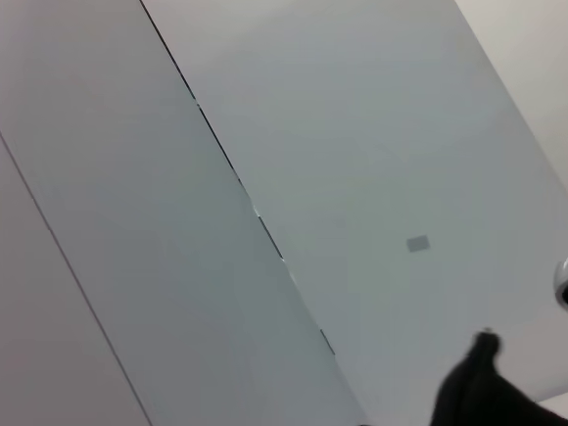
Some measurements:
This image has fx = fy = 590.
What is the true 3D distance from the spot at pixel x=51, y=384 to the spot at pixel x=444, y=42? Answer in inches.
Just about 25.6 in.

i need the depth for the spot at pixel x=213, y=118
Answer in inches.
The camera is 37.6 in from the spot at pixel x=213, y=118.

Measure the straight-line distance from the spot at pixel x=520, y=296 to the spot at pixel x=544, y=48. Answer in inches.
Somewhere around 36.6 in.

